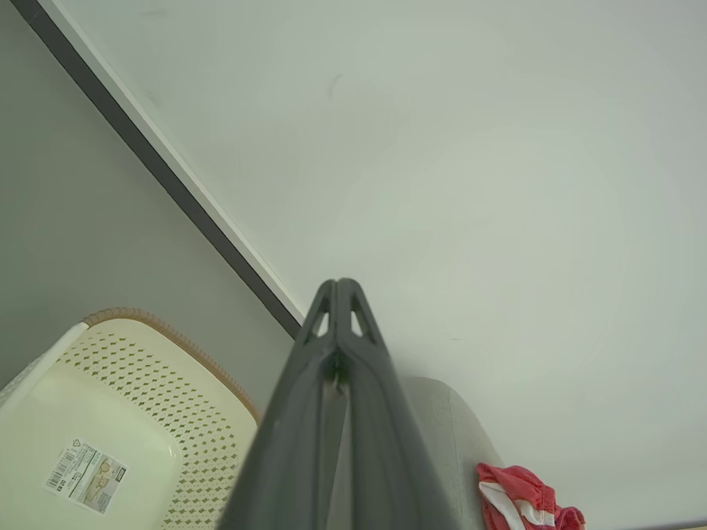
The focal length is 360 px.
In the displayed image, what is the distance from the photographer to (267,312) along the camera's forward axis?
0.809 meters

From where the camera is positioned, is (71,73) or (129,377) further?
(71,73)

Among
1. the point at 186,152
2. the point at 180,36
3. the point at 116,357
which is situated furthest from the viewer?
the point at 186,152

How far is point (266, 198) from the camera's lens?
0.637 meters

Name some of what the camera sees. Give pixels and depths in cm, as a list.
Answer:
- basket [148,382]: 44.0 cm

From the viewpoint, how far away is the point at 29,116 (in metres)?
0.474

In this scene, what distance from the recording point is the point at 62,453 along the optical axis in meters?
0.374

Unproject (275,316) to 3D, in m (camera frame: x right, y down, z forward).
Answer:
(-0.182, 0.121, 0.822)

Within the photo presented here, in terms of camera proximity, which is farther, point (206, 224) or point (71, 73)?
point (206, 224)

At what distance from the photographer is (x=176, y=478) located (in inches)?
17.46

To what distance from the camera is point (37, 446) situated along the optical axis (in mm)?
353

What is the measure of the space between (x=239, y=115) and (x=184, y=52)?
0.108 metres

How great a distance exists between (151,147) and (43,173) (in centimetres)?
16.3

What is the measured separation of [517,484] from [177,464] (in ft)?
1.657

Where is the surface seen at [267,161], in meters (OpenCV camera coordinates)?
(-0.142, -0.171, 0.595)

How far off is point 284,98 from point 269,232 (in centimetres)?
24.4

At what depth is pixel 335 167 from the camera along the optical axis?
591mm

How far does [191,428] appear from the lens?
0.472 metres
